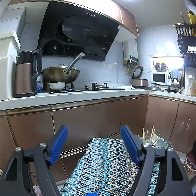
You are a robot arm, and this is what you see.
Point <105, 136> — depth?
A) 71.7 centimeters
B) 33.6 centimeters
A) 71.7 centimeters

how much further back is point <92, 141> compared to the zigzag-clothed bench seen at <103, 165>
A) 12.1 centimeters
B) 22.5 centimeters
B) 22.5 centimeters

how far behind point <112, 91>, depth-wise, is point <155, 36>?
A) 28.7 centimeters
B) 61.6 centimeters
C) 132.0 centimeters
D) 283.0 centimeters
B) 61.6 centimeters

